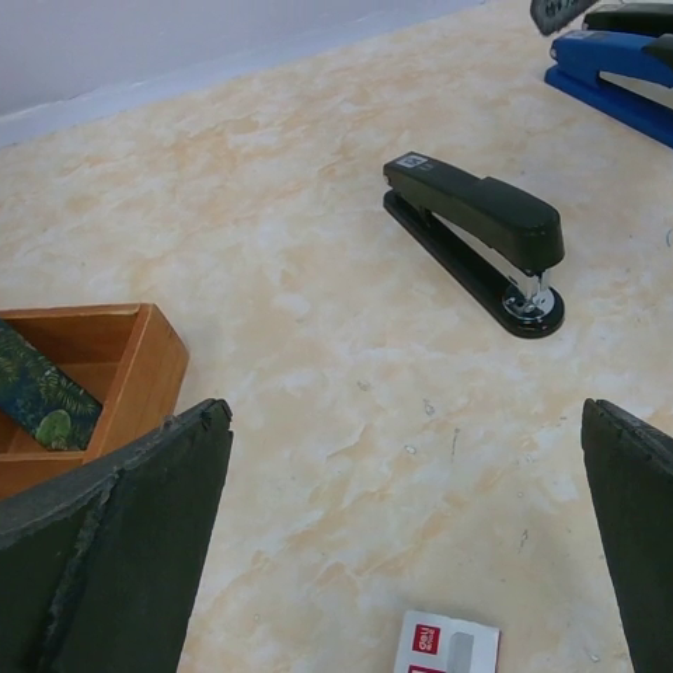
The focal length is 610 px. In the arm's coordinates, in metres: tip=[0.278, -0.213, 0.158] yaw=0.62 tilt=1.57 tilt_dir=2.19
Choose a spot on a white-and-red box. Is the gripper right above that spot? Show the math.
White-and-red box: at (445, 645)
Going straight down, the gripper lands at: (439, 596)
Gap right in the image ≈ 0.002 m
Gap up in the image ≈ -0.022 m
Image right, in the arm's axes = (cos(yaw), sin(yaw)) = (cos(0.62), sin(0.62)) = (0.814, 0.581)
Image up, in the arm's axes = (-sin(yaw), cos(yaw)) = (-0.581, 0.814)
Move = gap right · image right + gap up · image up = 0.002 · (0.814, 0.581) + (-0.022) · (-0.581, 0.814) = (0.014, -0.017) m
Target = tip + move = (0.278, -0.213) + (0.014, -0.017) = (0.292, -0.230) m
Distance to move = √(0.014² + (-0.017)²) = 0.022 m
Lined up (within 0.02 m)? 0.022 ≥ 0.02, so no
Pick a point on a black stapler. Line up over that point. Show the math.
Black stapler: at (495, 213)
Going straight down, the gripper lands at: (439, 596)
Gap right in the image ≈ 0.038 m
Gap up in the image ≈ 0.161 m
Image right, in the arm's axes = (cos(yaw), sin(yaw)) = (cos(0.62), sin(0.62)) = (0.814, 0.581)
Image up, in the arm's axes = (-sin(yaw), cos(yaw)) = (-0.581, 0.814)
Move = gap right · image right + gap up · image up = 0.038 · (0.814, 0.581) + 0.161 · (-0.581, 0.814) = (-0.063, 0.153) m
Target = tip + move = (0.278, -0.213) + (-0.063, 0.153) = (0.215, -0.060) m
Distance to move = √((-0.063)² + 0.153²) = 0.165 m
Lined up before the move (within 0.02 m)? 0.165 ≥ 0.02, so no
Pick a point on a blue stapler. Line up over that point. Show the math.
Blue stapler: at (659, 83)
Going straight down, the gripper lands at: (439, 596)
Gap right in the image ≈ 0.163 m
Gap up in the image ≈ 0.310 m
Image right, in the arm's axes = (cos(yaw), sin(yaw)) = (cos(0.62), sin(0.62)) = (0.814, 0.581)
Image up, in the arm's axes = (-sin(yaw), cos(yaw)) = (-0.581, 0.814)
Move = gap right · image right + gap up · image up = 0.163 · (0.814, 0.581) + 0.310 · (-0.581, 0.814) = (-0.047, 0.347) m
Target = tip + move = (0.278, -0.213) + (-0.047, 0.347) = (0.231, 0.134) m
Distance to move = √((-0.047)² + 0.347²) = 0.350 m
Lined up before the move (within 0.02 m)? 0.350 ≥ 0.02, so no
